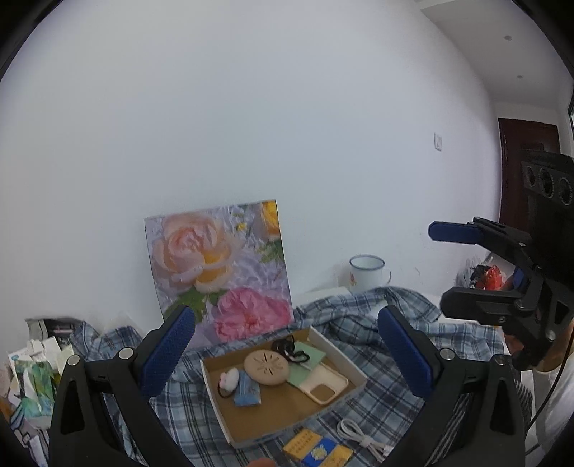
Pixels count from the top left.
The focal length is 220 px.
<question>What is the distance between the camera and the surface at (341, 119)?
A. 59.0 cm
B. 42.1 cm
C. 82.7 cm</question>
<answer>A</answer>
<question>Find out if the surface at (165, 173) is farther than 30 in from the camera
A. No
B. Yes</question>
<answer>A</answer>
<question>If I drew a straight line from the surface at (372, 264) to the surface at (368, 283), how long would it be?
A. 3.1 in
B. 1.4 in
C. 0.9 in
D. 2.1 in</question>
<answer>A</answer>
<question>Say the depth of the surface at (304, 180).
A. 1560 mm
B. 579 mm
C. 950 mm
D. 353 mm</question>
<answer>B</answer>
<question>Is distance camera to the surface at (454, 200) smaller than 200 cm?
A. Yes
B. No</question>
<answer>A</answer>
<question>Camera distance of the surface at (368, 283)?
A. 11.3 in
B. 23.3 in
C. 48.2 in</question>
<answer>B</answer>
